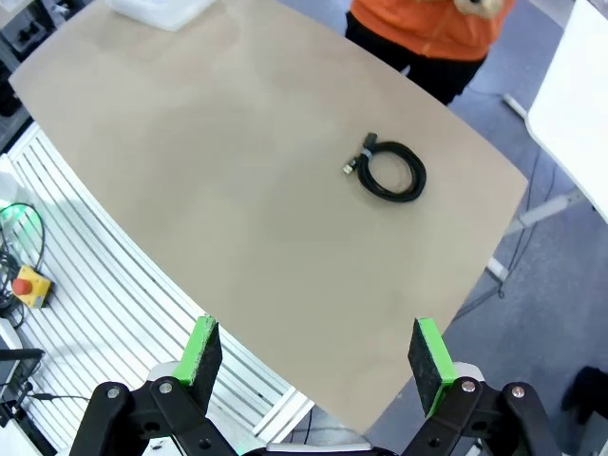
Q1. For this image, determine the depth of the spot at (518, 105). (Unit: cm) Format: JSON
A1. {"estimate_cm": 166.0}

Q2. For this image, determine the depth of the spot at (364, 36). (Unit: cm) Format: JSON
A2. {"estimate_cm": 83.8}

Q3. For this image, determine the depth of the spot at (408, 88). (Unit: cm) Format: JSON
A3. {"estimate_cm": 64.9}

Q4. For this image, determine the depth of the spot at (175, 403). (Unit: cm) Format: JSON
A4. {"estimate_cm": 8.8}

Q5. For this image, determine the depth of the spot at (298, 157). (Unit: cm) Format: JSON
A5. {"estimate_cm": 59.6}

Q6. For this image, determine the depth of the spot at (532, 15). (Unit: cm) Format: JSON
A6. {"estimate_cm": 198.6}

